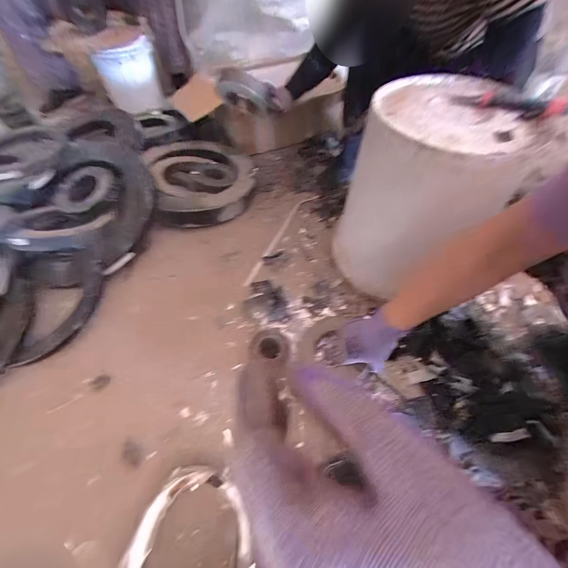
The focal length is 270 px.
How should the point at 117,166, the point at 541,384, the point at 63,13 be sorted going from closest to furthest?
the point at 541,384 < the point at 117,166 < the point at 63,13

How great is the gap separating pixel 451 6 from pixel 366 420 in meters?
0.801

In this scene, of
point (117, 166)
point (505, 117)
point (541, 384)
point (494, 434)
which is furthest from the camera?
point (117, 166)

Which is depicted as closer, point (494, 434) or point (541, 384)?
point (494, 434)

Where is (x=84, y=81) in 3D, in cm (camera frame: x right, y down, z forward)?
(-105.8, -107.5, 145.4)

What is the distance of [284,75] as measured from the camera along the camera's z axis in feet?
4.770

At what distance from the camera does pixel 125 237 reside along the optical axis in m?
0.739

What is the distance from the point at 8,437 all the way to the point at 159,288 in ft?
1.283

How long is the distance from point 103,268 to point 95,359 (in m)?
0.219

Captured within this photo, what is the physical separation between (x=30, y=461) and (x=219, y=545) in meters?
0.379

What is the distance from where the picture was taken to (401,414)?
0.547 metres

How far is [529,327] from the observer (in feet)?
2.085

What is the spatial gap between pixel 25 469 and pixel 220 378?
36.9cm

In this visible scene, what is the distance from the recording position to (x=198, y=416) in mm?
561

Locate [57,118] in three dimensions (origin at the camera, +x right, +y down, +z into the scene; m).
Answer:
(-1.073, -0.786, 1.304)

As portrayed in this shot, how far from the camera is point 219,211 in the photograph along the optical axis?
2.686 ft

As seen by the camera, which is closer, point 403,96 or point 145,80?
point 403,96

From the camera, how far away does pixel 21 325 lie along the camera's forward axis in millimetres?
632

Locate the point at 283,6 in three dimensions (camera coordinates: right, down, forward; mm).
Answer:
(-4, -1380, 1336)

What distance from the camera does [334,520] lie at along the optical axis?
0.083m

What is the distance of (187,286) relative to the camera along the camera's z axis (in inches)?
28.64

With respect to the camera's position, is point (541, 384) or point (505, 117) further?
point (541, 384)

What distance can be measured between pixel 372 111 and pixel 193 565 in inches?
31.56
